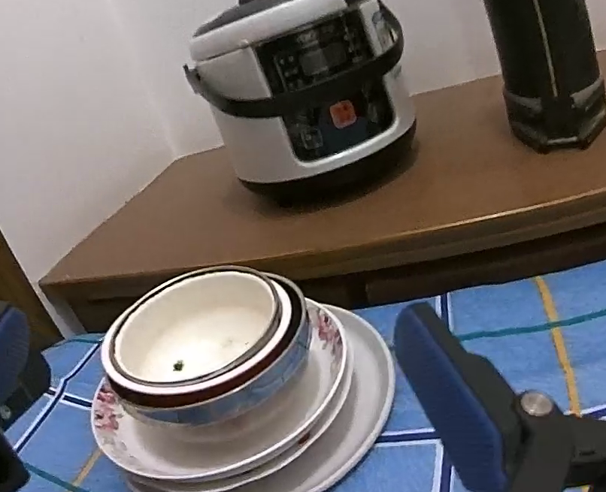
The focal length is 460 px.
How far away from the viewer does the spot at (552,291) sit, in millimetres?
307
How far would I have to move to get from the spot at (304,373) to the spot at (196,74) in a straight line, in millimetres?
313
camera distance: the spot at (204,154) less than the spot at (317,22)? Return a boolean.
False
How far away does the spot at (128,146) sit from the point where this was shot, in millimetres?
695
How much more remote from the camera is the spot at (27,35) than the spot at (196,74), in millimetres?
66
